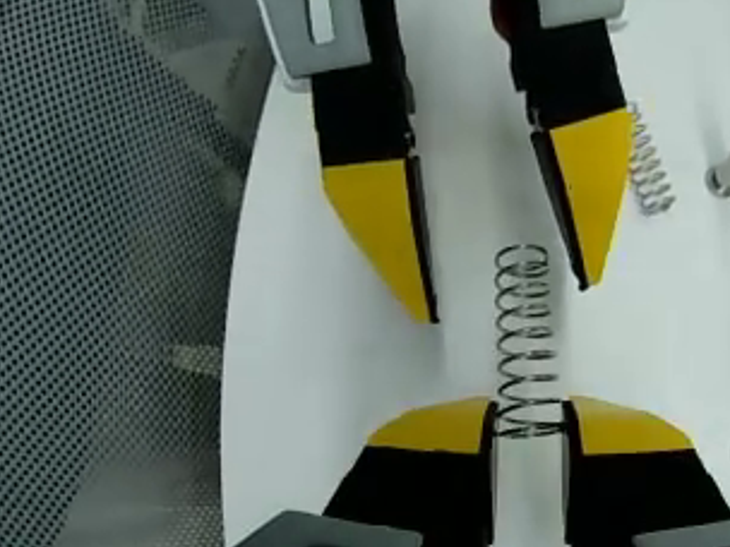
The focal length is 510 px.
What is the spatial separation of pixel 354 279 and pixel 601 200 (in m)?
0.123

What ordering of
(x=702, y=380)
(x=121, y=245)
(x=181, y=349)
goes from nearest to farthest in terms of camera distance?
(x=702, y=380) → (x=121, y=245) → (x=181, y=349)

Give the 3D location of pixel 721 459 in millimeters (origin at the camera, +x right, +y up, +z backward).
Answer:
(133, -83, -157)

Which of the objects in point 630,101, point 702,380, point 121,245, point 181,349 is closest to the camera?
point 702,380

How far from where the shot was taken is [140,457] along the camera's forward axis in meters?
0.229

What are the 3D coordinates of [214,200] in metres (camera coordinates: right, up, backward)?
(-0.086, 0.037, -0.278)

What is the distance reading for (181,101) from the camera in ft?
0.817

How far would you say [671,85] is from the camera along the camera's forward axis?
0.665ft

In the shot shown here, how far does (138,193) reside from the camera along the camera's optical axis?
235 mm

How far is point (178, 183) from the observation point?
0.256m

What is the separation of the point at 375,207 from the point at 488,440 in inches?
2.34

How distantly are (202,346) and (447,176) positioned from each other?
161mm

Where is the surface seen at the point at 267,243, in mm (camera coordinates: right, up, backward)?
(-45, 12, -233)

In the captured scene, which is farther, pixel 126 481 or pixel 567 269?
pixel 126 481

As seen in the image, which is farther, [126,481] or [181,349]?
[181,349]

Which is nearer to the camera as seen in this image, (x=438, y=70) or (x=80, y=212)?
(x=80, y=212)

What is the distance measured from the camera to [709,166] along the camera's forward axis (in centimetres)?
18.8

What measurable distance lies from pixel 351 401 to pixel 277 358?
0.123ft

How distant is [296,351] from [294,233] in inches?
2.07

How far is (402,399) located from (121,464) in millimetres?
149

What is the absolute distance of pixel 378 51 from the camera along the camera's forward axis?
110 mm

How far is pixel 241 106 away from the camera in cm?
28.5

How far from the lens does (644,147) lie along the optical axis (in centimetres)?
19.5
